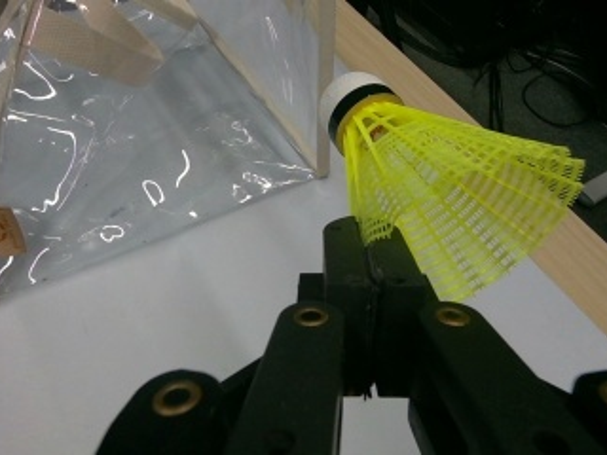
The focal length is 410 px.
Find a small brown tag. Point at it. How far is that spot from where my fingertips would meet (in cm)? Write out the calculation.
Where the fingertips would meet: at (356, 251), depth ≈ 11.2 cm
Small brown tag: at (4, 234), depth ≈ 25.2 cm
Ahead = object depth − fingertip depth = 25.2 − 11.2 = 14.0 cm
Right of the fingertips ≈ -20.5 cm
Down from the fingertips ≈ -0.2 cm
Straight-line distance = √(ahead² + right² + down²) = √(14.0² + (-20.5)² + (-0.2)²) = 24.8 cm
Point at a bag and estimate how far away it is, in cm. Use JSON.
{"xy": [122, 110], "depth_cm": 35.0}
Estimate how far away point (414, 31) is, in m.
1.616
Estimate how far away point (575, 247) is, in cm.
35.5
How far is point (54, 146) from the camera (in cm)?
31.9
